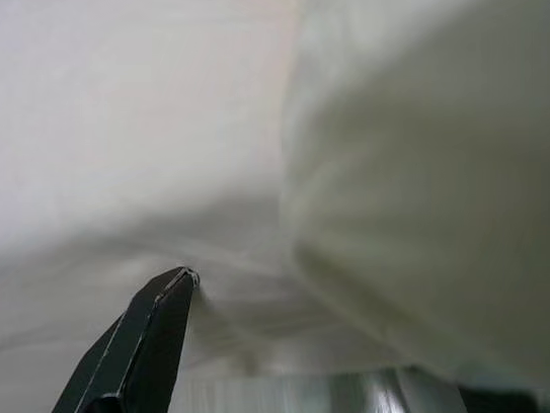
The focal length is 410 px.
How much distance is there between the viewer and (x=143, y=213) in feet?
0.345

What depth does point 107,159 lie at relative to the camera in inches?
4.27

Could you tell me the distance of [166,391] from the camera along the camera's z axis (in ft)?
0.288

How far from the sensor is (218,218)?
10.1 cm

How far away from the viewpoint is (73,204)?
109 mm

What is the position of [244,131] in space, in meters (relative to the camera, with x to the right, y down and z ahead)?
(-0.007, -0.018, 0.098)

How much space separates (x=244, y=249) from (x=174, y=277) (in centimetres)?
1.8

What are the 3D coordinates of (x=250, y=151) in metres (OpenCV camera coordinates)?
(-0.006, -0.013, 0.098)

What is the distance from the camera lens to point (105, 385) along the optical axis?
70 millimetres

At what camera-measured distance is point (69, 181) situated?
0.110 metres

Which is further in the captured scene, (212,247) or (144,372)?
(212,247)

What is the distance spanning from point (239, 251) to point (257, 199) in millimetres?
15

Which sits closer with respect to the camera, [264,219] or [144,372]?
[144,372]

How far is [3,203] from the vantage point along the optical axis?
0.368ft

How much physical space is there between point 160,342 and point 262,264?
1.23 inches

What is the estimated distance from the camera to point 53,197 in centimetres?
11.0

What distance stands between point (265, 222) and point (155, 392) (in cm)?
4.4

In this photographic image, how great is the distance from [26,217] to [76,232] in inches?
0.56

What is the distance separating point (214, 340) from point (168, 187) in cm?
4.9

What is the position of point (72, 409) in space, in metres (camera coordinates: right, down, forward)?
(-0.033, 0.033, 0.068)
